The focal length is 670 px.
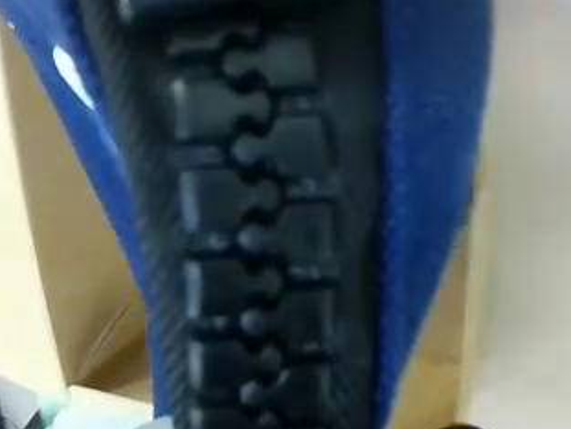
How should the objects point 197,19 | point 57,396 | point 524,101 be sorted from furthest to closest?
point 57,396, point 524,101, point 197,19

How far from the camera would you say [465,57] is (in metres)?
0.068

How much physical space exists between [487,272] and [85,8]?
26.1cm

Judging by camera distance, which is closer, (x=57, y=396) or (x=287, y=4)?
(x=287, y=4)

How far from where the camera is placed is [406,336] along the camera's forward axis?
7.4 cm

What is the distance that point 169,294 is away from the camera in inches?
2.50

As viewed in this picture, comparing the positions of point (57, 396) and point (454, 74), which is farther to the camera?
point (57, 396)

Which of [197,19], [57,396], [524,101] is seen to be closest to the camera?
[197,19]

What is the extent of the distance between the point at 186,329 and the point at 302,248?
14 millimetres

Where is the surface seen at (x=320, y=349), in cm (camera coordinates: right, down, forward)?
(0.4, 1.4, 6.6)

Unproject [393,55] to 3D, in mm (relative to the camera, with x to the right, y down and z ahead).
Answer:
(11, -16, 66)

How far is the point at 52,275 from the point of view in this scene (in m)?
0.284

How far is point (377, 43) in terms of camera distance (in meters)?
0.065

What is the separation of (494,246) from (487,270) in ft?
0.040

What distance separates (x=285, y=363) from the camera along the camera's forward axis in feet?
0.215

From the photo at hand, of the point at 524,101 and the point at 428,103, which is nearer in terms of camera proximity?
the point at 428,103

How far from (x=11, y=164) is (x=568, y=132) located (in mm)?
236

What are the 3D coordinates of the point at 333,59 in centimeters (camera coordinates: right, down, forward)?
(0.5, -1.5, 6.2)

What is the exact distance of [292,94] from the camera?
6.1cm

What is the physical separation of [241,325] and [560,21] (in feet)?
0.770

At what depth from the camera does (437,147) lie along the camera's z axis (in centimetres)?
6.9

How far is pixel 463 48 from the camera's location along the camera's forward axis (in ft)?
0.223

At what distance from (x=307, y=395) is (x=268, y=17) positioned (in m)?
0.038
